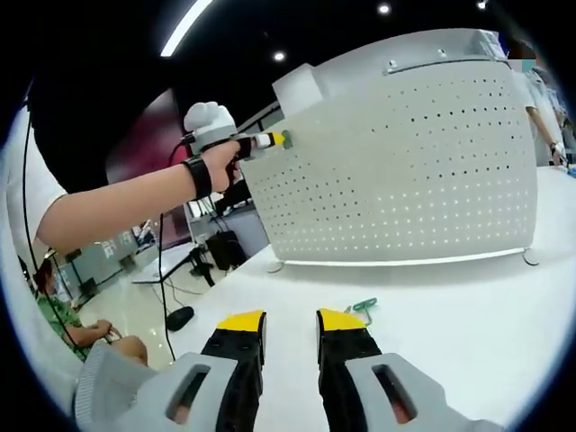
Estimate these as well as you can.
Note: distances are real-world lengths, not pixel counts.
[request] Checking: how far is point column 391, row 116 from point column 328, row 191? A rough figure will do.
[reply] 21 cm.
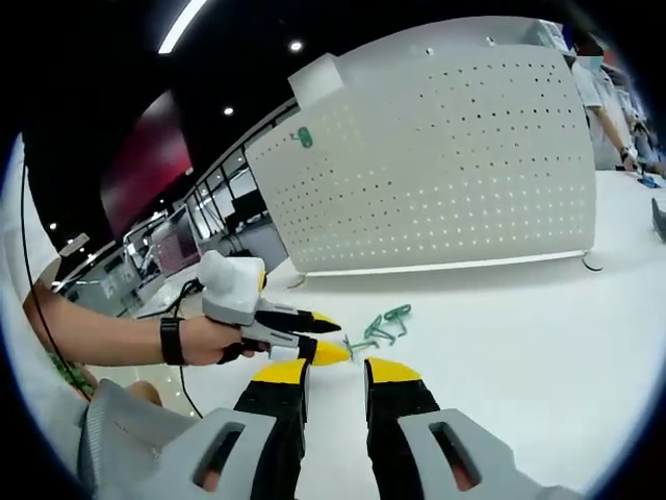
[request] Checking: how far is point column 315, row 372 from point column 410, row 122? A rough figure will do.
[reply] 40 cm.
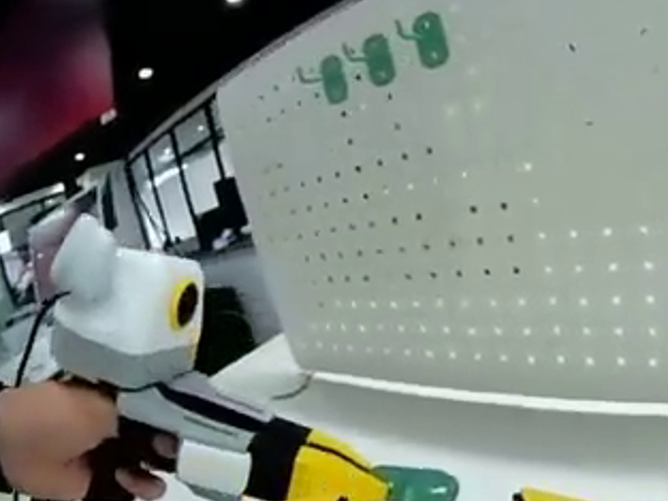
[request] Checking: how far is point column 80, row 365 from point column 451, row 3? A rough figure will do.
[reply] 33 cm.
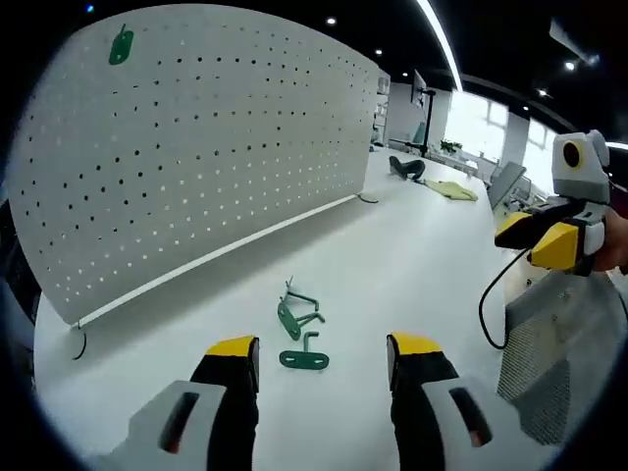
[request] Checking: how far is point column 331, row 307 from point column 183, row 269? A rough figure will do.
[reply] 22 cm.
